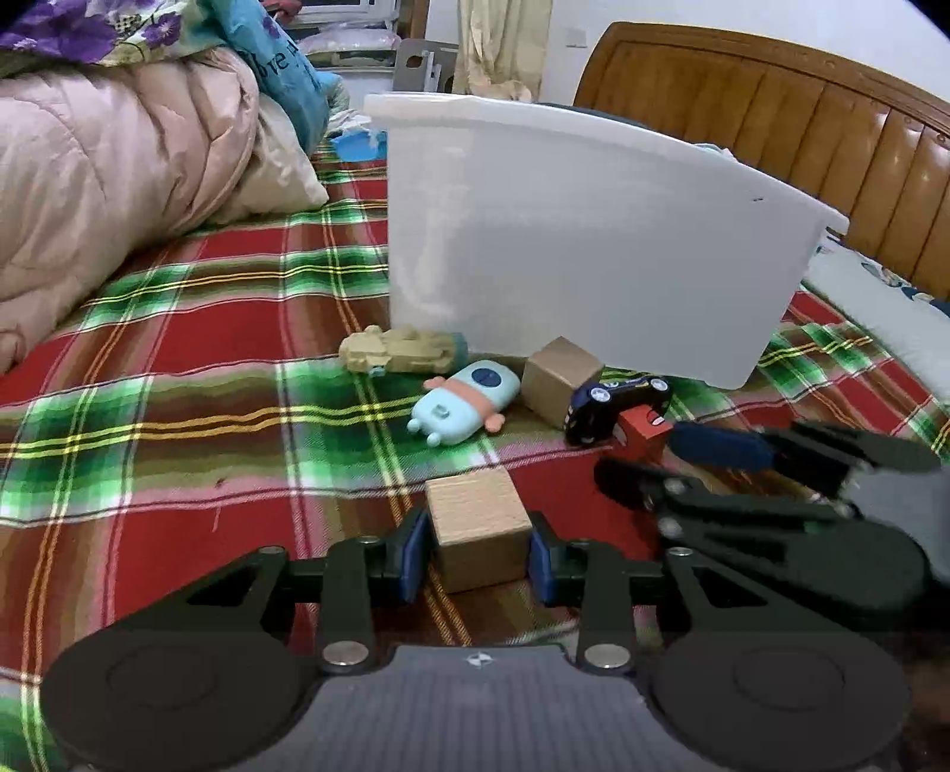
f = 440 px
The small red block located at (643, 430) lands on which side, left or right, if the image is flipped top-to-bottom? right
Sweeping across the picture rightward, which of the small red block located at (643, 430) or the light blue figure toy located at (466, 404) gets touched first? the light blue figure toy
